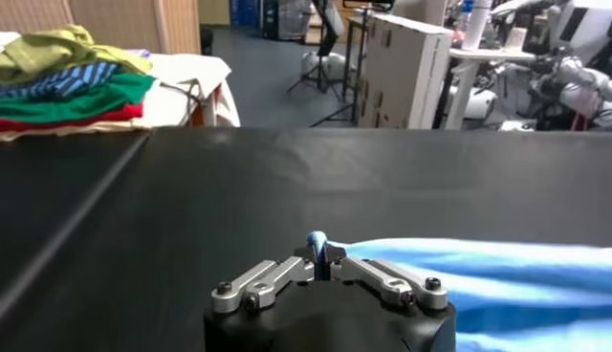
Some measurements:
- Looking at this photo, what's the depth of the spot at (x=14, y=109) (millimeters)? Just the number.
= 485
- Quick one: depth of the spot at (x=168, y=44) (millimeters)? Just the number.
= 1866
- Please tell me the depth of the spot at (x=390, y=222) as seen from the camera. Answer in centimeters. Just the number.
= 36.7
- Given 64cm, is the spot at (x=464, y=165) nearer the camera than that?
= Yes.
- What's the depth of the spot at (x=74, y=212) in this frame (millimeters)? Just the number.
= 356
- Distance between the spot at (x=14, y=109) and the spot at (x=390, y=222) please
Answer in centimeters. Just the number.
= 58.7
